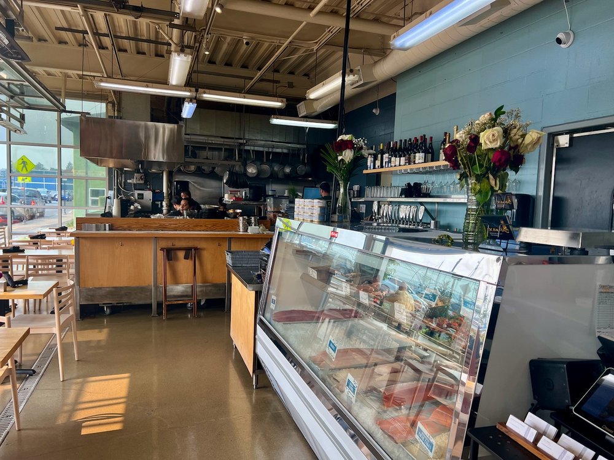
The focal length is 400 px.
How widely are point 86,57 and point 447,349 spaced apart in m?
8.43

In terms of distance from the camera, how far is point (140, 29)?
259 inches

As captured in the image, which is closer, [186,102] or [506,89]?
[506,89]

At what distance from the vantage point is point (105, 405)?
2914 millimetres

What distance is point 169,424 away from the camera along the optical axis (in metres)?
2.71

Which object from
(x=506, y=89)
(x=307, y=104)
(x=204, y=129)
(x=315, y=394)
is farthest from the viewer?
(x=204, y=129)

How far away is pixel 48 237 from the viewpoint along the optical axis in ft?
26.3

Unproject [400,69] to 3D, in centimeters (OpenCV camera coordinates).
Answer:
(131, -225, 555)

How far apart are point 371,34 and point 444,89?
188 centimetres

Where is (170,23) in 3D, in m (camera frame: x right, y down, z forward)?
(-1.72, -2.61, 4.99)

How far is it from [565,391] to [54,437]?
2.84 meters

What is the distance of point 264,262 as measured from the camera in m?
3.42

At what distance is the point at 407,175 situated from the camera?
19.9 feet

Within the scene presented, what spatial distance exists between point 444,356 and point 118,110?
32.1 feet

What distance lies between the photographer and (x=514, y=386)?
1.21 metres

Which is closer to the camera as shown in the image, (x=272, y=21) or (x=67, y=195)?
(x=272, y=21)

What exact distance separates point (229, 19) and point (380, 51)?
251 cm

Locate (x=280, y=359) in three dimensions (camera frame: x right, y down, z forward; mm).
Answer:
(-166, 803, 2467)

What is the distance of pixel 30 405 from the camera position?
9.43ft

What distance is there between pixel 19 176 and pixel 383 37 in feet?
28.5

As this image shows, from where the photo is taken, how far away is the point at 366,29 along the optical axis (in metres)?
5.37

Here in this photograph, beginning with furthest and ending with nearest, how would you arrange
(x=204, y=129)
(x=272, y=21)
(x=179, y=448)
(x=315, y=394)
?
(x=204, y=129) → (x=272, y=21) → (x=179, y=448) → (x=315, y=394)

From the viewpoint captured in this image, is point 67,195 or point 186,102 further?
point 67,195
